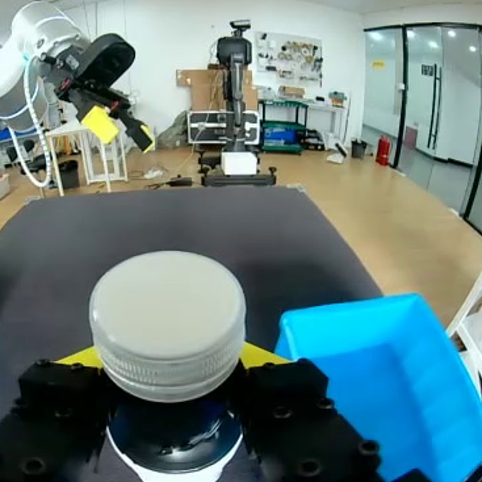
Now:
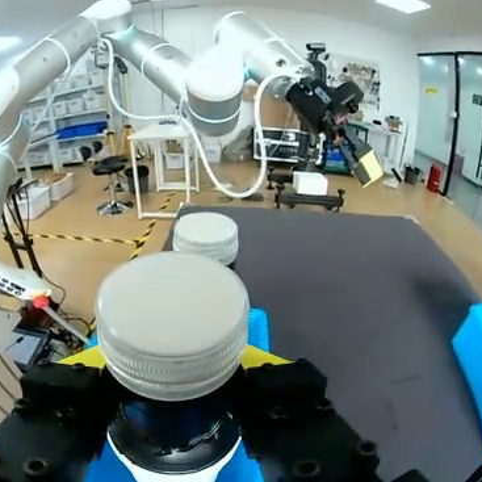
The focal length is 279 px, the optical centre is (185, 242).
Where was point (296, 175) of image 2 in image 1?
[223, 156]
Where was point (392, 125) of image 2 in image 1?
[336, 101]
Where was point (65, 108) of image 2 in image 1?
hidden
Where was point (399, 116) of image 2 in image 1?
[344, 91]
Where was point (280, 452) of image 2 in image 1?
on the gripper
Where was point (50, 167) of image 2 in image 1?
out of view
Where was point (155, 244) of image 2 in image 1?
hidden
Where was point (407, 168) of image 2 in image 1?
[354, 143]
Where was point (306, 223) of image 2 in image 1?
[135, 203]
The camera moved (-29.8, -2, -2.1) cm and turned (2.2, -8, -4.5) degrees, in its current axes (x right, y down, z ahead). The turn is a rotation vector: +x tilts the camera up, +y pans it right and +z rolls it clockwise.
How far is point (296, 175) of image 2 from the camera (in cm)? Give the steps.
In image 1: (223, 156)
Lens distortion: too large to triangulate
Estimated depth ≈ 245.4 cm
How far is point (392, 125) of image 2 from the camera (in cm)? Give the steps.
In image 1: (336, 101)
Lens distortion: too large to triangulate
Estimated depth ≈ 339.8 cm
